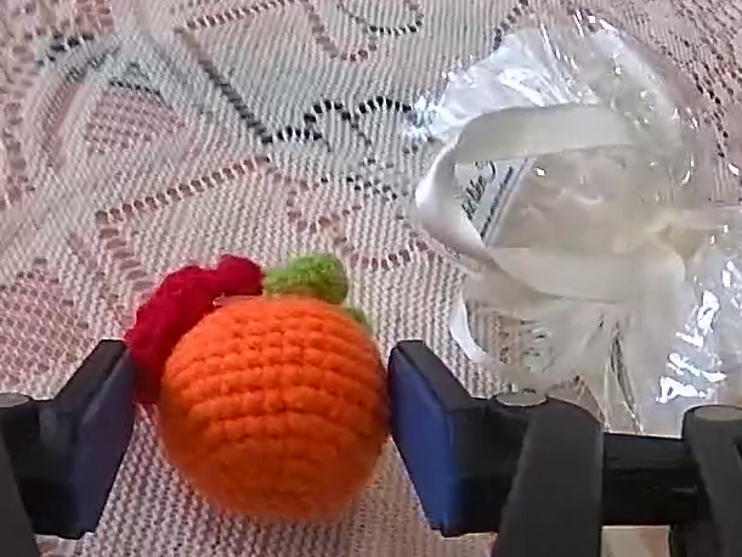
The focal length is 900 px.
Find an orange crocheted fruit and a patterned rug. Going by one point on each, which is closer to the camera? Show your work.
Orange crocheted fruit: pixel (277, 386), depth ≈ 12.9 cm
Patterned rug: pixel (169, 12), depth ≈ 26.0 cm
Compare the depths: 12.9 < 26.0
Answer: orange crocheted fruit
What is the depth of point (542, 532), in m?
0.073
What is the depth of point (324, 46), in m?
0.262
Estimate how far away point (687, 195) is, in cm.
17.8
